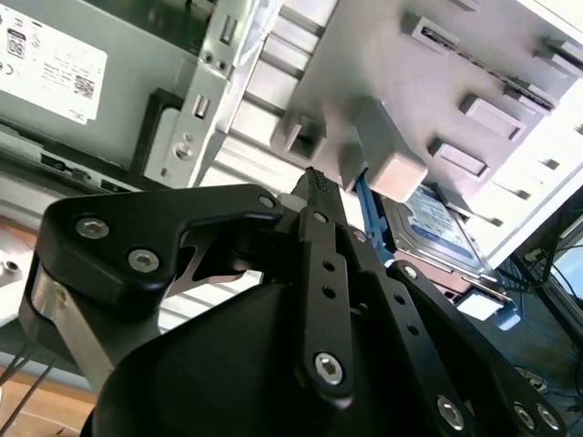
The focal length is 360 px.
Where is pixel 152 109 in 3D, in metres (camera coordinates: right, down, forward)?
(-0.069, -0.054, 0.181)

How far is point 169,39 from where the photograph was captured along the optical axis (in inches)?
6.99

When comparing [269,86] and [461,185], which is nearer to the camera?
[269,86]

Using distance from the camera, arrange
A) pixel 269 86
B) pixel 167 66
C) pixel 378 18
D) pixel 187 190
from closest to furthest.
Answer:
pixel 187 190 → pixel 167 66 → pixel 378 18 → pixel 269 86

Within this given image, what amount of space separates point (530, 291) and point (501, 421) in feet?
4.030

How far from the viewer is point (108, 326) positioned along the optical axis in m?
0.070

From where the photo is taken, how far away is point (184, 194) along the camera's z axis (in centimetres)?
9.9

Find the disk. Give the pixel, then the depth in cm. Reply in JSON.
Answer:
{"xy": [439, 227], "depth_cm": 29.3}

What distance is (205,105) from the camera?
17.6 cm

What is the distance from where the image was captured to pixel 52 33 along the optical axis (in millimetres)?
173

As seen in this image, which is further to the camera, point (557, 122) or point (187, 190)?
point (557, 122)

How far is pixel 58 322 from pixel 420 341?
80 millimetres

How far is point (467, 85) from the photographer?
12.50 inches

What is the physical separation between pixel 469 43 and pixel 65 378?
103.0 centimetres

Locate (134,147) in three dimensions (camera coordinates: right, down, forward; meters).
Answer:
(-0.088, -0.039, 0.202)

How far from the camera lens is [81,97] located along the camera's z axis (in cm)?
18.9

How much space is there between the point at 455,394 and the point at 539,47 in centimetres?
33.9

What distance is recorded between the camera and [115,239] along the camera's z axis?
2.97 inches
